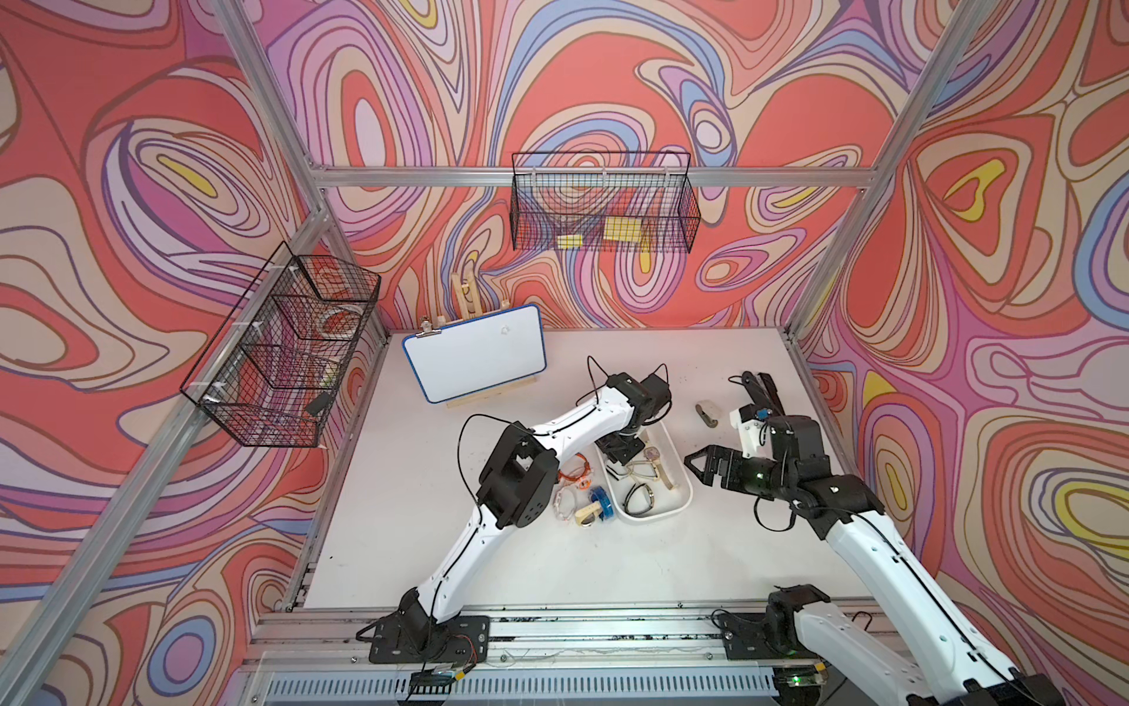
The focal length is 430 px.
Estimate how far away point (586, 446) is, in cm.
64.6
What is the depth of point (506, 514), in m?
0.598
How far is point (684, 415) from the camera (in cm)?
104.4
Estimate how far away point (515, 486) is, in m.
0.590
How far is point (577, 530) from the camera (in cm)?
88.1
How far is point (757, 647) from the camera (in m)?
0.739
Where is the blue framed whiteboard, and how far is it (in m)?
(470, 355), 0.913 m
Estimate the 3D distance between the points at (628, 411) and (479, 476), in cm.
24.8
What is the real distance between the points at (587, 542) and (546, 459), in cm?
37.5
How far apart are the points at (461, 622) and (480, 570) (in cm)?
19.7
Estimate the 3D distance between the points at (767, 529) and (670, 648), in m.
0.280
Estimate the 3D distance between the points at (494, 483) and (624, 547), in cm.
37.6
